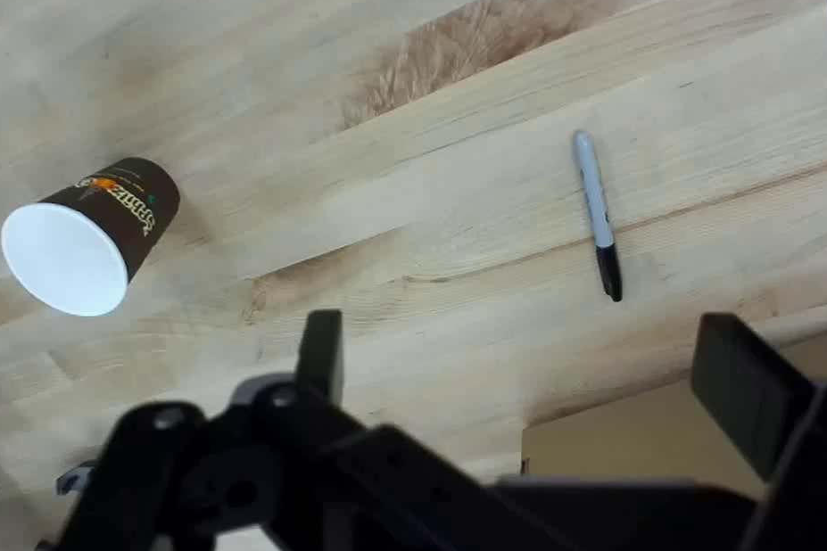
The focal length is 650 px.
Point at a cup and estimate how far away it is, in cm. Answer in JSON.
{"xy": [78, 236], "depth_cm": 42.1}
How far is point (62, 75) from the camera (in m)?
0.484
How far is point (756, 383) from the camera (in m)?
0.135
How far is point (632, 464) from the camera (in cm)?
47.5
